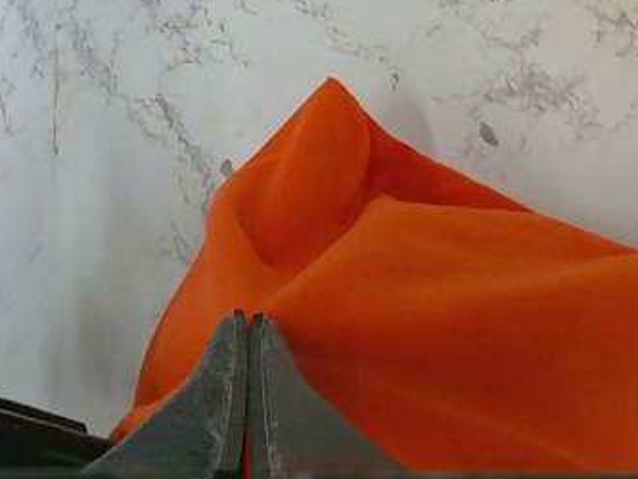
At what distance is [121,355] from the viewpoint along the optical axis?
36.4cm

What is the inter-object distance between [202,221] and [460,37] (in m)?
0.152

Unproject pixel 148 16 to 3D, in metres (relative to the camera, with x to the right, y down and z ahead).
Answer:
(-0.102, -0.133, 0.439)

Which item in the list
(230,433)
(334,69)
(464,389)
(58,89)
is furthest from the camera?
(58,89)

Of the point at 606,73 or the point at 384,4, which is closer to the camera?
the point at 606,73

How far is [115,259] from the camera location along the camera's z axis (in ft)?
1.265

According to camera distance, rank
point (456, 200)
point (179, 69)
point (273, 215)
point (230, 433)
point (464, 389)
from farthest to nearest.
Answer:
point (179, 69) > point (456, 200) > point (273, 215) > point (464, 389) > point (230, 433)

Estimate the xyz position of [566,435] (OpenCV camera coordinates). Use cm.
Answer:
(6.7, 5.3, 20.8)

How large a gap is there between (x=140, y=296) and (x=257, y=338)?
25.2cm

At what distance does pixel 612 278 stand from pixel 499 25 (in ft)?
0.558

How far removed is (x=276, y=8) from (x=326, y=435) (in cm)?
34.8

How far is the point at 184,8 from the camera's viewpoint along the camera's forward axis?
43.0 centimetres

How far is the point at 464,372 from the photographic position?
19.8 centimetres

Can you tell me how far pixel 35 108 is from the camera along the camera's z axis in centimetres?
44.9

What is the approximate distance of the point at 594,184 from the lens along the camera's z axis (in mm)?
308

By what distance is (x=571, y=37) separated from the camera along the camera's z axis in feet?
1.094

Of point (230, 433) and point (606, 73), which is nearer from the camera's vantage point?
point (230, 433)

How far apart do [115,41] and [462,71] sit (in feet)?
0.704

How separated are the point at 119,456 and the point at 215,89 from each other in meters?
0.337

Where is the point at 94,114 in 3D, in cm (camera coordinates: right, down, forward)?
(-13.1, -7.3, 42.8)

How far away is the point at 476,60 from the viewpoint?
0.348 m

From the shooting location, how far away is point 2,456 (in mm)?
233

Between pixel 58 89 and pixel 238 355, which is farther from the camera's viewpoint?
pixel 58 89
